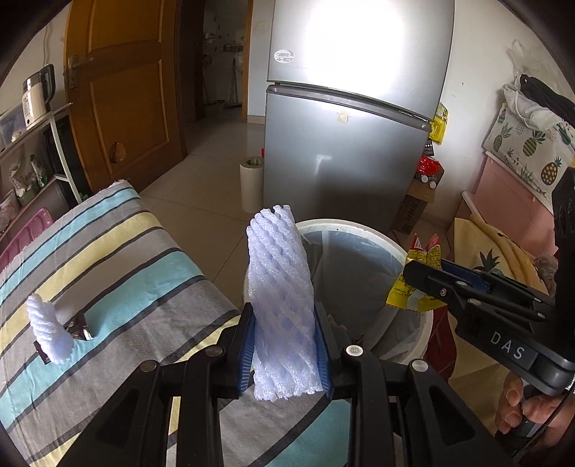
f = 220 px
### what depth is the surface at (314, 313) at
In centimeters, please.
About 11.0cm.

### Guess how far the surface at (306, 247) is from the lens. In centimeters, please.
I'd estimate 34.0cm.

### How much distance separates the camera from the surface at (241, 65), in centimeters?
About 250.4cm from the camera.

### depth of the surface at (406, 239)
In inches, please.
40.0in from the camera.

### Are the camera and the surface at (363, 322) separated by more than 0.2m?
yes

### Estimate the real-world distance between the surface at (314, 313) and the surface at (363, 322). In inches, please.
It's about 11.9in.

